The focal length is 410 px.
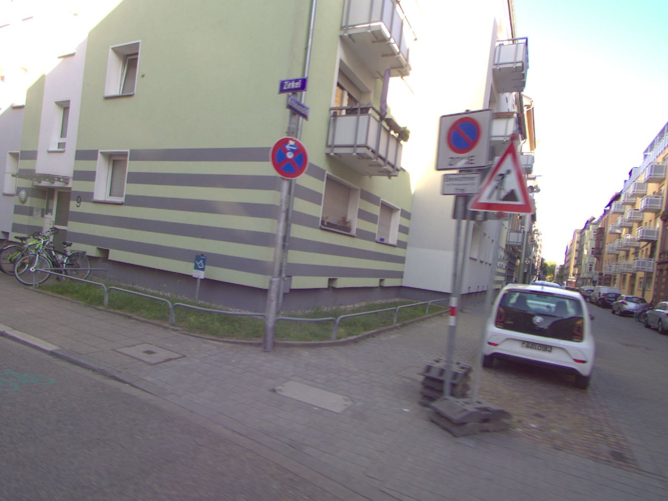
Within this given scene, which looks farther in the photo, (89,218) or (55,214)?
(55,214)

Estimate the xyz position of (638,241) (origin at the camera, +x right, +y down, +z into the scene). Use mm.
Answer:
(29284, -764, 40504)

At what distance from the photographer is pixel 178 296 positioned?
7895 millimetres

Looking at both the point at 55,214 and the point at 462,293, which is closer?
the point at 55,214

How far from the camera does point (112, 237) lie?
10.6 meters

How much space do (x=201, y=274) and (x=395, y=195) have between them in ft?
27.6

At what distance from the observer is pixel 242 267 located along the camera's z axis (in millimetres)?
8640

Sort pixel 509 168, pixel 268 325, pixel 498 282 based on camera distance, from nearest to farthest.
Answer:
pixel 509 168
pixel 268 325
pixel 498 282

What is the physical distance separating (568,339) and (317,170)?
6102 millimetres

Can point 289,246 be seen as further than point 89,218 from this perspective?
No

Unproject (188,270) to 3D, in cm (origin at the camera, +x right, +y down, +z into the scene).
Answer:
(-334, 44, 936)

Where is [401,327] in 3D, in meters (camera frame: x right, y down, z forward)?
(1.61, 1.79, 9.93)

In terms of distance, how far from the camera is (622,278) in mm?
52704

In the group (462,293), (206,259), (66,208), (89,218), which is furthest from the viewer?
(462,293)

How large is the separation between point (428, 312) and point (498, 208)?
8.84 m

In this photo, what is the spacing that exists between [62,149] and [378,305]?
35.8 ft

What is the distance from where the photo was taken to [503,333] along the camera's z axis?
268 inches

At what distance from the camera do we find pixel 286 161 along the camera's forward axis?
19.7 ft

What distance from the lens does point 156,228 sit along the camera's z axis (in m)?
9.91

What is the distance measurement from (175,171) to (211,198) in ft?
4.29

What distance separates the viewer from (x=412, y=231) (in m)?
16.7

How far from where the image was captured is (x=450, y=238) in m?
16.0

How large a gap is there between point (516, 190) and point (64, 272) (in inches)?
390
